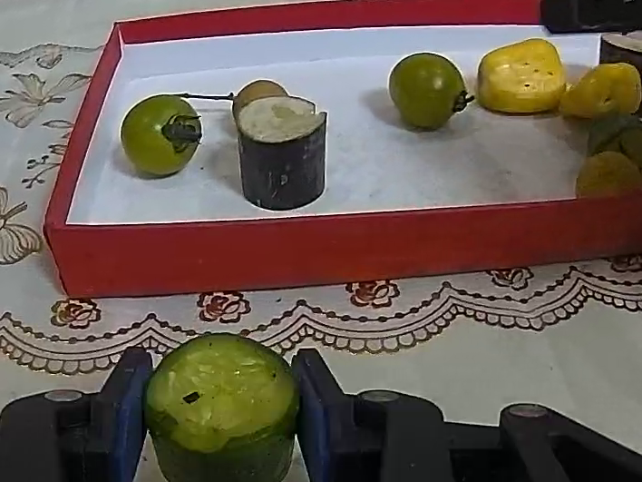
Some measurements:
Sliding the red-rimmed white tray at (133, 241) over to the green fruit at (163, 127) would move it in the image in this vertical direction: up.
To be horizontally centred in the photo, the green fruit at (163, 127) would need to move right.
